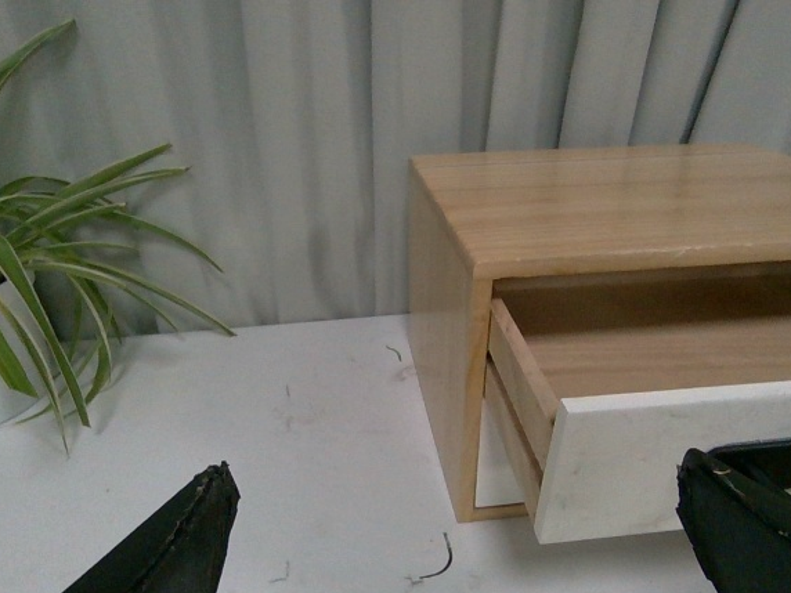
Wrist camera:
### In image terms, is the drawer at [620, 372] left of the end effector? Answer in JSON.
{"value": false}

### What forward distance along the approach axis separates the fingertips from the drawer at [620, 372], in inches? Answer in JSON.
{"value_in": 8.7}

